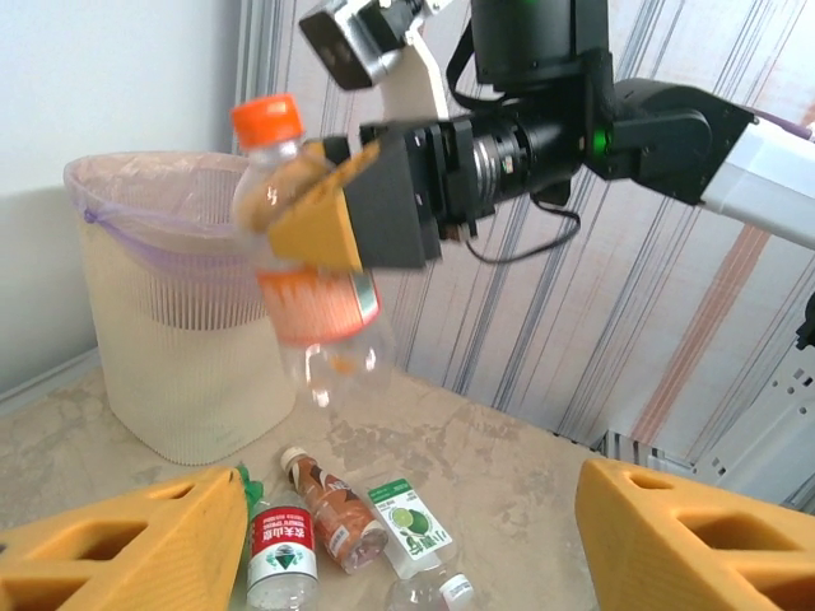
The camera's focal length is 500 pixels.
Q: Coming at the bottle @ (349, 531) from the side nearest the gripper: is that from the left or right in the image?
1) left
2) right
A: 2
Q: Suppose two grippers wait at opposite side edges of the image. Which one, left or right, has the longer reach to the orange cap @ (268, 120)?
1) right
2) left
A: 1
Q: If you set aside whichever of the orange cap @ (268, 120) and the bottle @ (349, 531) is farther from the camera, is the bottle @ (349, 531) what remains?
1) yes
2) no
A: 2
